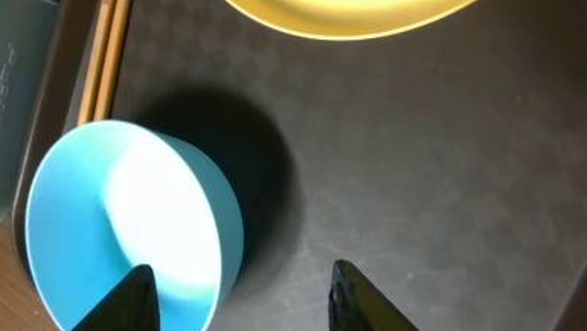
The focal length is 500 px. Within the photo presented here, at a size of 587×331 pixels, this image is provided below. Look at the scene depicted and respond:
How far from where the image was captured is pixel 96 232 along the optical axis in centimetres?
27.6

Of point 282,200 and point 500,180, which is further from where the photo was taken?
point 282,200

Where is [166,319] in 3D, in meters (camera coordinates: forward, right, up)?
(0.266, -0.068, -0.082)

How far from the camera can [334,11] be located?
0.223m

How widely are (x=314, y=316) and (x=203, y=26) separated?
6.15 inches

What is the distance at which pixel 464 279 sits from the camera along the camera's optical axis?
0.730 feet

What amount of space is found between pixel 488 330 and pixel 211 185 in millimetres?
132

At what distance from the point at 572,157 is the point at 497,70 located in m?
0.043

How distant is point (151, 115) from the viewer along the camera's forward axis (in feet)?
0.884

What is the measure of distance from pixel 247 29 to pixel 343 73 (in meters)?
0.054

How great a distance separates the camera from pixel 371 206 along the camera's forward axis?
233mm

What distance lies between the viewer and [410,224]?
228mm

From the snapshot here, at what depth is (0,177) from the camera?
29.8 cm

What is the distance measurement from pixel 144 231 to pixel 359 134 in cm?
13.4

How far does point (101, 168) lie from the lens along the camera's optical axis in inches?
10.38

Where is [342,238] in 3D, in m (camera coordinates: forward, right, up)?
(0.240, 0.022, -0.034)

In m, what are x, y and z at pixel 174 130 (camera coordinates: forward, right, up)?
(0.266, -0.065, 0.019)

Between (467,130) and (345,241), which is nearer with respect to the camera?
(467,130)

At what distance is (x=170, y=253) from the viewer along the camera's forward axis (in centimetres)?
27.2

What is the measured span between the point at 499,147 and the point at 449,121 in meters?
0.022

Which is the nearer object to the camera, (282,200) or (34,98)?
(282,200)

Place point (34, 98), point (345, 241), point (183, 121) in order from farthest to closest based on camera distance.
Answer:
point (34, 98), point (183, 121), point (345, 241)

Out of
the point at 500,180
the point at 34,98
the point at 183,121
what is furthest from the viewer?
the point at 34,98
